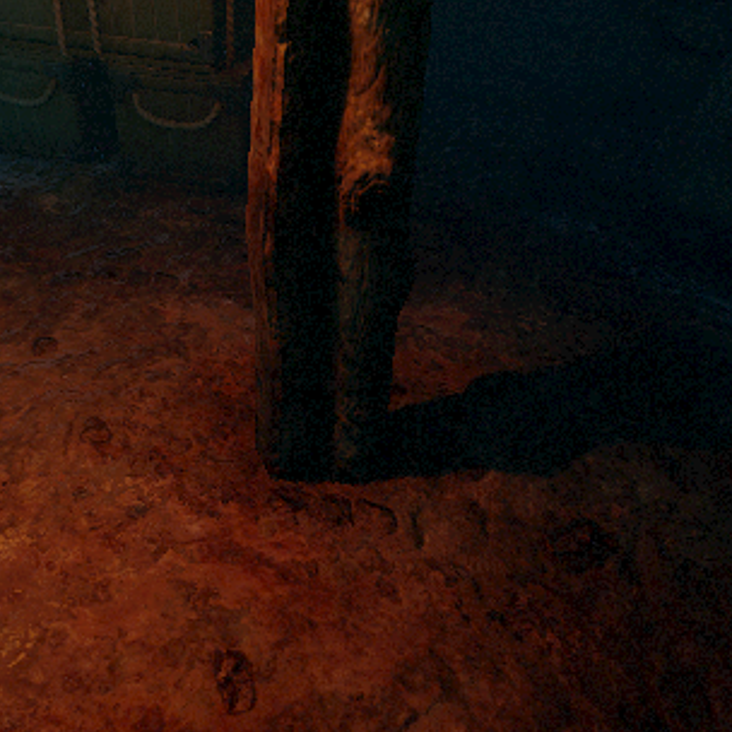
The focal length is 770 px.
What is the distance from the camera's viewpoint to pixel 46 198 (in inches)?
206

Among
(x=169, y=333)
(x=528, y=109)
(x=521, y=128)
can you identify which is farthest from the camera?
(x=528, y=109)

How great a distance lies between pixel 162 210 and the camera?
5.27 metres

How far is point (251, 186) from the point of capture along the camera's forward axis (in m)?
2.62

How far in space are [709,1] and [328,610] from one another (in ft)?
19.8

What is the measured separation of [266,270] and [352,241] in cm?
31

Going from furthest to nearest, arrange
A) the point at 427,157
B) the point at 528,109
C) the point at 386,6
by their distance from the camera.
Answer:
the point at 528,109 > the point at 427,157 > the point at 386,6

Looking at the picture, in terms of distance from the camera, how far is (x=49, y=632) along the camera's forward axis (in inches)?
97.1

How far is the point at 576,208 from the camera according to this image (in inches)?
228

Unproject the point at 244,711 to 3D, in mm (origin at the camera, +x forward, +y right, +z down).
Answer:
(2336, -391, 1092)

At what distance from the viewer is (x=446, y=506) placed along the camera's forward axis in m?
3.21

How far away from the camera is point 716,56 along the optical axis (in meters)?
6.67

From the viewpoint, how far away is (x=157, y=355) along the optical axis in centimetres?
389

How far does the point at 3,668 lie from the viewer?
235 cm

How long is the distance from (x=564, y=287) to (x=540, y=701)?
9.10 feet

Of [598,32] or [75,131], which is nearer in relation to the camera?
[75,131]

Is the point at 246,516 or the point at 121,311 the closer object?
the point at 246,516

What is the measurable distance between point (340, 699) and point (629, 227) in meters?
4.19

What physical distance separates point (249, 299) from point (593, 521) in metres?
2.25

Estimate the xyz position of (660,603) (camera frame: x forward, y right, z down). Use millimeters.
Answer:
(2914, 1059, 878)

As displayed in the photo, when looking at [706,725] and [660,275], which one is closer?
[706,725]

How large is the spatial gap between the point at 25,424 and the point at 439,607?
1.95 m

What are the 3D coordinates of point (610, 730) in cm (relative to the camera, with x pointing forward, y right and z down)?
(247, 76, 116)
